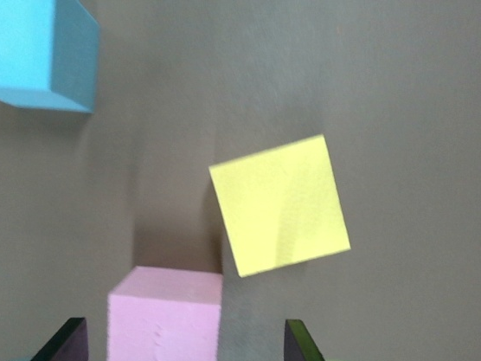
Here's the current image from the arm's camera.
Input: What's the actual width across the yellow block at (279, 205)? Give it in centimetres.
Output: 6.0 centimetres
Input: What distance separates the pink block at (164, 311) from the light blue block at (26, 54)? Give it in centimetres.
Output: 15.7 centimetres
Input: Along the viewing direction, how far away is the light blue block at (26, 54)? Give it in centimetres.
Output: 17.6 centimetres
